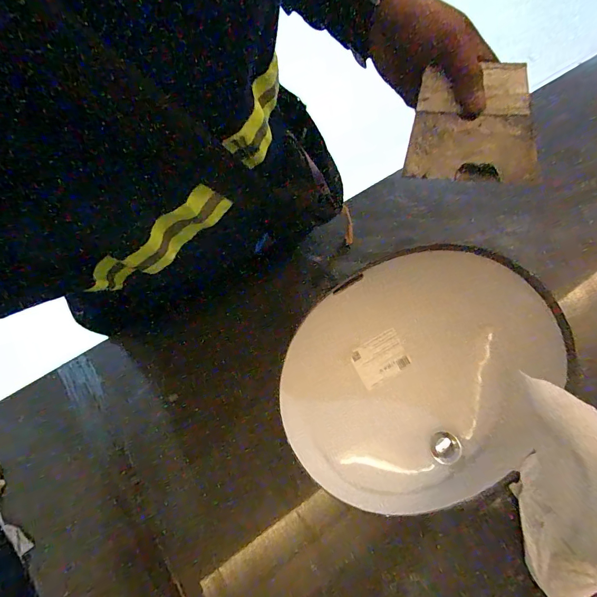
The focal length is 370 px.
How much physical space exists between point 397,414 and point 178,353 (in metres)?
0.393

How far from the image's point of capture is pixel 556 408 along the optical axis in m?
0.328

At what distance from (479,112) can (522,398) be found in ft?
0.861

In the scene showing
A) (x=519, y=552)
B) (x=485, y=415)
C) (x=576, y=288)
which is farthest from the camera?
(x=485, y=415)

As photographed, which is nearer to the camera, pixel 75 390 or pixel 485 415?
pixel 75 390

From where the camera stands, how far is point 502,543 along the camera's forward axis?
16.47 inches

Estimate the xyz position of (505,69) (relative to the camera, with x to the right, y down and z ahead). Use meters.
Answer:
(0.170, -0.188, 0.304)

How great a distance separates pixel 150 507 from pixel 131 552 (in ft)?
0.158

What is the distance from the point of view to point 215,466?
1.593ft

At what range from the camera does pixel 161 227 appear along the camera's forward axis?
305 mm

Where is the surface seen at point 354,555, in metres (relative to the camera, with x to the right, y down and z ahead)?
(0.066, 0.301, 0.435)

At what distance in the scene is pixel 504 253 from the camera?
22.37 inches

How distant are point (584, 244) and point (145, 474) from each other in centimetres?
58.3

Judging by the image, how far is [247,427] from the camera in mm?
500

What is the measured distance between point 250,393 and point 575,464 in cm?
36.0

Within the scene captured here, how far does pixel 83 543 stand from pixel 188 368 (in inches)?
9.03

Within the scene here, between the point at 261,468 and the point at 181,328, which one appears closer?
the point at 261,468

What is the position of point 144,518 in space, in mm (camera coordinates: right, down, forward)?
(-189, 269, 454)

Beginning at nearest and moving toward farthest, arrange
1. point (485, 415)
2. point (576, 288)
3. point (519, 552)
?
point (519, 552), point (576, 288), point (485, 415)

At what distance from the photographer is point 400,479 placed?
62.1cm

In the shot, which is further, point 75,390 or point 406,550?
point 75,390

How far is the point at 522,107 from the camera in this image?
30.6 centimetres

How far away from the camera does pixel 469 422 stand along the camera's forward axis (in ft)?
2.145
